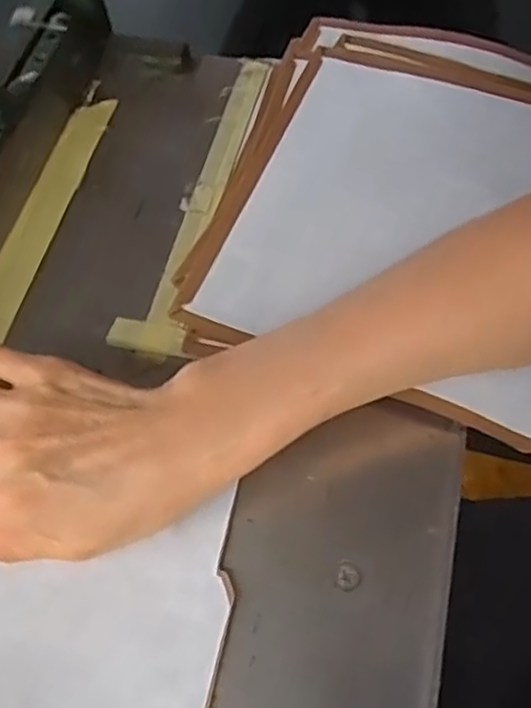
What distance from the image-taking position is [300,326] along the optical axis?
0.32 metres

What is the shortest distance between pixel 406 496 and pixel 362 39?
301 mm

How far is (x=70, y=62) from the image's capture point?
46.5 centimetres

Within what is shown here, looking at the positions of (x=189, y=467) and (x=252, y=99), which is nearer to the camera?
(x=189, y=467)

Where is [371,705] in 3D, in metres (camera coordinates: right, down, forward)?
(0.043, 0.141, 0.298)

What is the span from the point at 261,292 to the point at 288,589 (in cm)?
15.1

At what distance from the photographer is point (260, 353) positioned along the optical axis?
0.32 meters

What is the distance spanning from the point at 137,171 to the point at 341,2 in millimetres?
857

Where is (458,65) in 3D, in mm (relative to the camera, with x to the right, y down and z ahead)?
(121, -182, 450)

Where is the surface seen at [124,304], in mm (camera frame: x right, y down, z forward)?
(-76, -27, 394)

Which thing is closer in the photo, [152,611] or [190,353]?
[152,611]

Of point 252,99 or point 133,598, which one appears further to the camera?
point 252,99

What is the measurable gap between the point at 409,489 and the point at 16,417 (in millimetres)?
178

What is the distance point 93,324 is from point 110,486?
11.8cm

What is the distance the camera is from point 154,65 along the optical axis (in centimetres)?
48.9

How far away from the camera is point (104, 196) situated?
435mm

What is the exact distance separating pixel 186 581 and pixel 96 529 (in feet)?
0.15

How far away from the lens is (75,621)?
1.043 ft

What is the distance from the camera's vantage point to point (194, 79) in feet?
1.60

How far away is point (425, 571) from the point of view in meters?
0.32

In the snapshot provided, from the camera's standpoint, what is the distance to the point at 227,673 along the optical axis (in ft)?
1.00

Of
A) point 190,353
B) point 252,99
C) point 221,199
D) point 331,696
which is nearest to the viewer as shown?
point 331,696

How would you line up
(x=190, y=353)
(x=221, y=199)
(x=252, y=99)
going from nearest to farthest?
(x=190, y=353) < (x=221, y=199) < (x=252, y=99)
